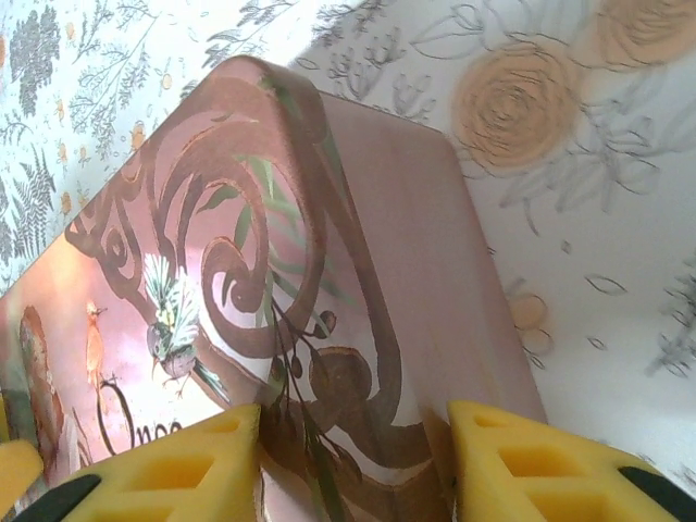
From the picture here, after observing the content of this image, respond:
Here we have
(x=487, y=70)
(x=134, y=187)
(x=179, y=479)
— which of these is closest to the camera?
(x=179, y=479)

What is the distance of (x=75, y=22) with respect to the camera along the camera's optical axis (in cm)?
31.8

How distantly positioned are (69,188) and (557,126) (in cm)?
37.9

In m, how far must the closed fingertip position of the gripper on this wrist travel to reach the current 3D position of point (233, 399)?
0.029

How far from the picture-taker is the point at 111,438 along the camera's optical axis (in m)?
0.143

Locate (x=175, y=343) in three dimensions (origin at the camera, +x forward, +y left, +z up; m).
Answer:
(0.111, 0.046, -0.022)

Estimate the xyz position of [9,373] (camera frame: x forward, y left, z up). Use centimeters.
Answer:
(20.3, 16.5, -5.5)

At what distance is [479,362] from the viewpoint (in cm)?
10.9

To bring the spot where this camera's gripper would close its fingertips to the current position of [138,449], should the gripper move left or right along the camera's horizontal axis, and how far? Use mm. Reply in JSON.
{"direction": "left", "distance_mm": 37}

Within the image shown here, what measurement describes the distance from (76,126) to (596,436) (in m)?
0.393

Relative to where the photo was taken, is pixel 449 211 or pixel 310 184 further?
pixel 449 211

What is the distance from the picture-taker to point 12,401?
206 mm

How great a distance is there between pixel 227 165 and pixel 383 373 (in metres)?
0.054

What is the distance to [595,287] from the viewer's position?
123 mm

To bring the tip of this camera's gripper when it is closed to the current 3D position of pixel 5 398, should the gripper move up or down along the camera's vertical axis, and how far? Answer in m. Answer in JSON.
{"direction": "down", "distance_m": 0.034}

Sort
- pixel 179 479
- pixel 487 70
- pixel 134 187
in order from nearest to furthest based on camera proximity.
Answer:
pixel 179 479, pixel 134 187, pixel 487 70

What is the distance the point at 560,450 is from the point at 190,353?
84 mm

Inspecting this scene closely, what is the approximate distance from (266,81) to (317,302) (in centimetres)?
4.5

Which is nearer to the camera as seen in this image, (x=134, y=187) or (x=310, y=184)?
(x=310, y=184)

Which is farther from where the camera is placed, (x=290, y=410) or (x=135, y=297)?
(x=135, y=297)

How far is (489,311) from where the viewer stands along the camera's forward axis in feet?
0.411

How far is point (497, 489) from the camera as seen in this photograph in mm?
59

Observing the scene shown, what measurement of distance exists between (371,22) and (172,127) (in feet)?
0.319

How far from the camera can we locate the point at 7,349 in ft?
0.659

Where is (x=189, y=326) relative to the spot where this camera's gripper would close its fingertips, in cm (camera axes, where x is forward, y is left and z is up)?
(1.2, 4.1, 1.9)

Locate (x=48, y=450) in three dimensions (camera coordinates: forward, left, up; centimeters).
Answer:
(18.0, 13.0, -8.2)

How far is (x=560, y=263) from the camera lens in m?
0.128
